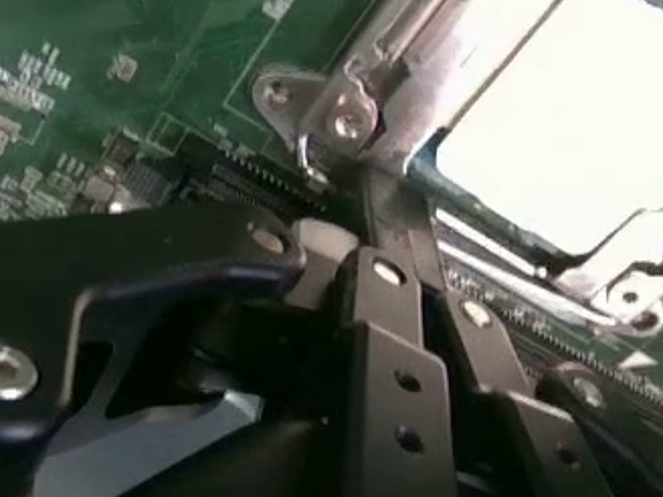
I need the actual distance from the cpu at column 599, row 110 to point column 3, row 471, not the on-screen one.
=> It comes to 11 centimetres.
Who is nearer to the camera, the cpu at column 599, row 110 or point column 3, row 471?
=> Going with point column 3, row 471.
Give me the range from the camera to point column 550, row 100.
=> It's about 14 centimetres away.
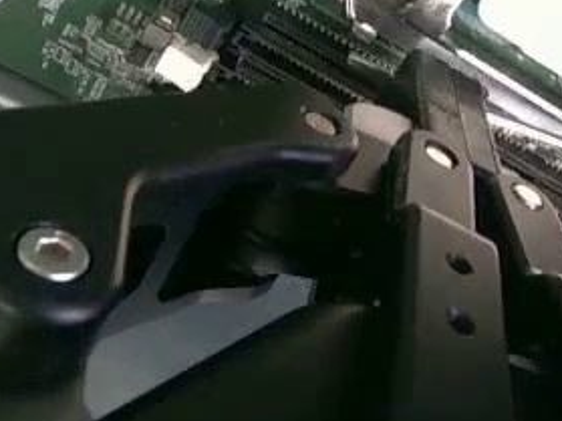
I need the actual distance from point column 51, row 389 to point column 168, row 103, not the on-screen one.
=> It comes to 4 centimetres.
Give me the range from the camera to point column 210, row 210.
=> It's about 11 centimetres away.
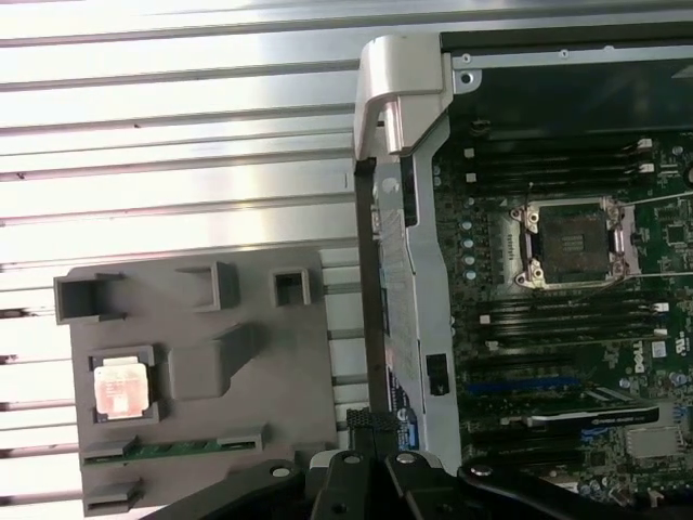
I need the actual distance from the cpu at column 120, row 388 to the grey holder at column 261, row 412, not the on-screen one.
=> It comes to 12 centimetres.
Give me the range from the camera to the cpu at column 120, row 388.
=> It's about 35 centimetres away.
